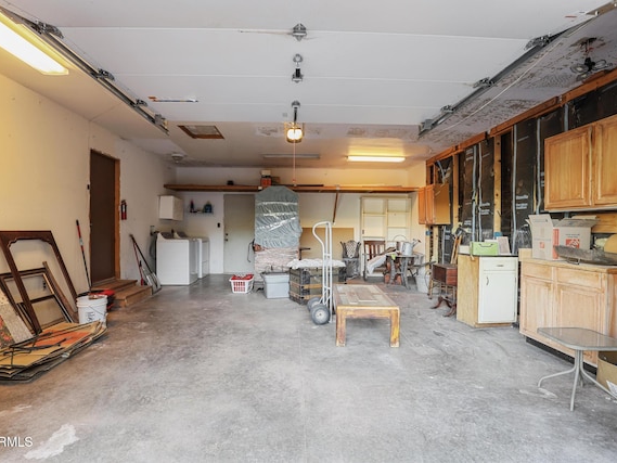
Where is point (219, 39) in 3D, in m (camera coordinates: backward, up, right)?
(-2.37, 1.50, -0.70)

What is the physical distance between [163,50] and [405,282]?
5.98m

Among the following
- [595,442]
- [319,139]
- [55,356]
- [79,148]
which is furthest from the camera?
[319,139]

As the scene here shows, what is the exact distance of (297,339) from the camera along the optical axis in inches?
139

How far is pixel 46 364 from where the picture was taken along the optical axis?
2718mm

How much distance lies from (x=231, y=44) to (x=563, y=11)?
2.35m

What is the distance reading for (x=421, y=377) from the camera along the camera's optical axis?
8.80 feet

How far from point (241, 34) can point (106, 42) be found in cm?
109

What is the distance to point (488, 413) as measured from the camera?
2.17 meters

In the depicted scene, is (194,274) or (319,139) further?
(194,274)

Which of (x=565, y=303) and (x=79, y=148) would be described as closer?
(x=565, y=303)

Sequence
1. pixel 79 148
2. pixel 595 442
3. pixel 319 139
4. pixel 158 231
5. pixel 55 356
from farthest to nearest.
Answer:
pixel 158 231, pixel 319 139, pixel 79 148, pixel 55 356, pixel 595 442

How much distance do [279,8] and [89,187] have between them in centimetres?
424

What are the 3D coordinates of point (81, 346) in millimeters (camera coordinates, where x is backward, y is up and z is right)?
(-3142, -1202, -2374)

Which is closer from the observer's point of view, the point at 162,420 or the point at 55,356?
the point at 162,420

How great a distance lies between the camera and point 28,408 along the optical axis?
2.12 m

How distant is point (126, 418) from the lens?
2.04 metres

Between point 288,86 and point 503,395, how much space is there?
3371 millimetres

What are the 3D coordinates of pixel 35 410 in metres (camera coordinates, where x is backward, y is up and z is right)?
(-2.09, -1.25, -1.91)

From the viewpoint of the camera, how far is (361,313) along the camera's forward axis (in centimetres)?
328

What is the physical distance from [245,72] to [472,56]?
79.0 inches

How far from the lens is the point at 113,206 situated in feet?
17.8

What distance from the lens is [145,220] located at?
255 inches
